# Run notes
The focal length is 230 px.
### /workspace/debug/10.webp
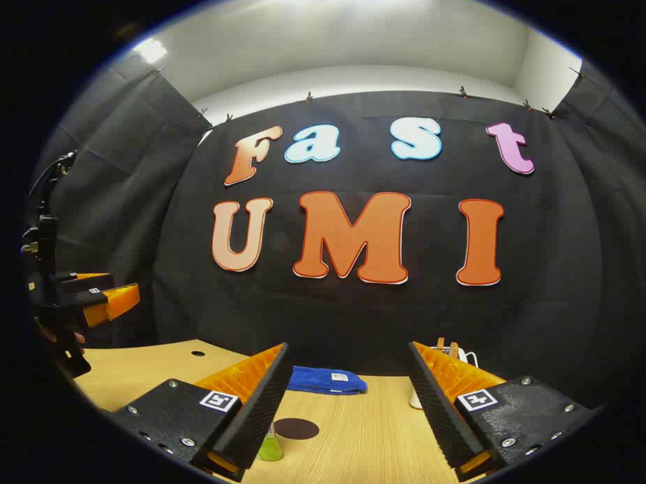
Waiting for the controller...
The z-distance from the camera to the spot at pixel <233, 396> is 0.066 metres.
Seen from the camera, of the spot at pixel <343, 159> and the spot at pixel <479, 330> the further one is the spot at pixel <343, 159>.
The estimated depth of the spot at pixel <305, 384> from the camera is 0.515 metres.
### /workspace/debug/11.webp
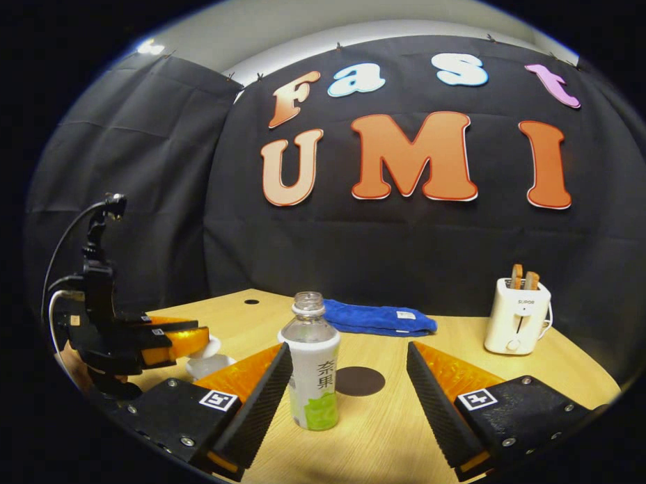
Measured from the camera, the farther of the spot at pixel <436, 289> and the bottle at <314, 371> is the spot at pixel <436, 289>.
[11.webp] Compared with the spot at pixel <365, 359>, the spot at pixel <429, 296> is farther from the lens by 0.143 metres.
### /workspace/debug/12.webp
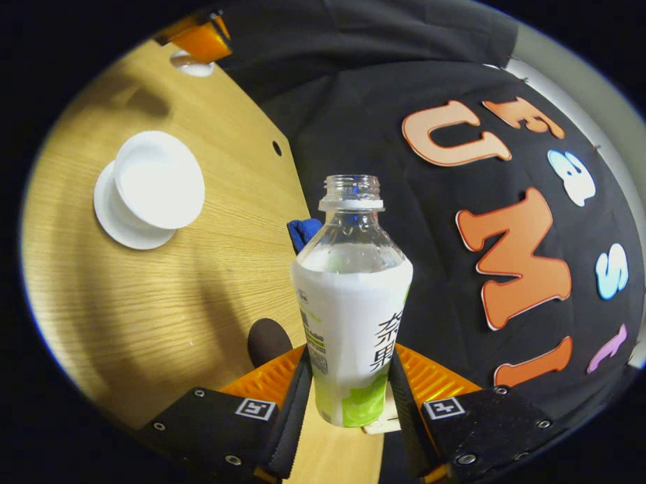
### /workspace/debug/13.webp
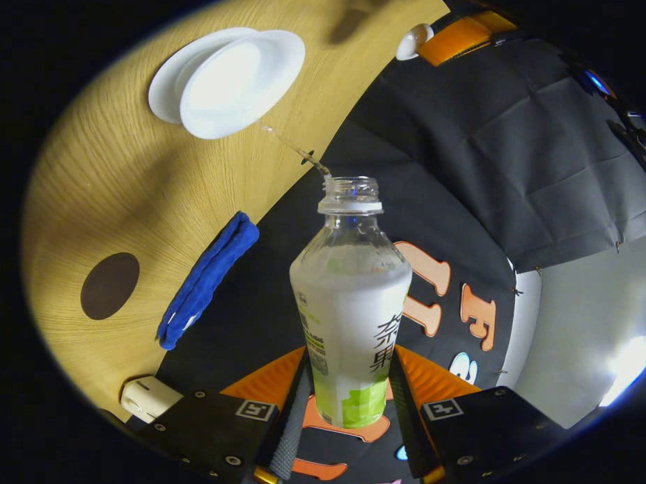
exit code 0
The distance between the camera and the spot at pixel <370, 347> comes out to 0.092 metres.
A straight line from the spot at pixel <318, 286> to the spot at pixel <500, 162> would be 1.021 metres long.
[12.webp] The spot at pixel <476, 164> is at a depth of 0.460 metres.
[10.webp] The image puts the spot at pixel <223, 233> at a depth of 0.837 metres.
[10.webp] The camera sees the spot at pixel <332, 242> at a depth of 0.675 metres.
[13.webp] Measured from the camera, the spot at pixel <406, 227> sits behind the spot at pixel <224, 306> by 0.223 metres.
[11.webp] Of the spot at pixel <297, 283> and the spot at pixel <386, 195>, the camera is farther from the spot at pixel <297, 283>.
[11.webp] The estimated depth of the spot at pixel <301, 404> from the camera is 0.179 metres.
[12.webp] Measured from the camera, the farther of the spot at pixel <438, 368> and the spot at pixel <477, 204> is the spot at pixel <477, 204>.
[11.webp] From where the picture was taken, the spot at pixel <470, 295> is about 0.468 metres away.
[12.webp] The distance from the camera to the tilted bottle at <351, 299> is 0.083 metres.
